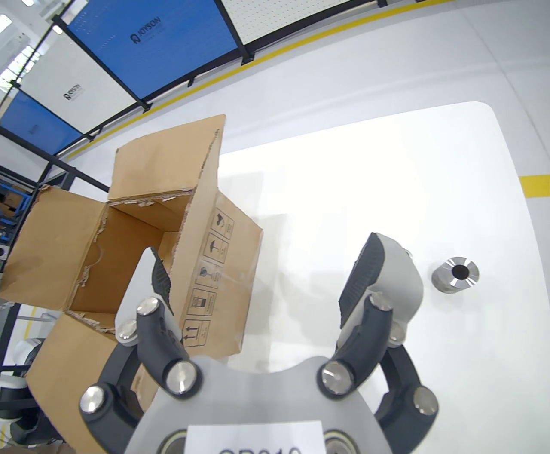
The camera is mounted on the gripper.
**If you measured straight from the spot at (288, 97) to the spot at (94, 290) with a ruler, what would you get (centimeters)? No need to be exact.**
~160cm.

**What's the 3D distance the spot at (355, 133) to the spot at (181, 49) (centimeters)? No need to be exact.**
~234cm.

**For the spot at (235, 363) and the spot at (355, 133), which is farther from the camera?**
The spot at (355, 133).

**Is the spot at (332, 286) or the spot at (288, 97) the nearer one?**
The spot at (332, 286).

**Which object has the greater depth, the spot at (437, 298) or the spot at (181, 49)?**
The spot at (181, 49).

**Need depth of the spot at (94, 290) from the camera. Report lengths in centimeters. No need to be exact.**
~39cm.

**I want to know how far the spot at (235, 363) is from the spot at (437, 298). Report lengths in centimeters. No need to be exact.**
~32cm.

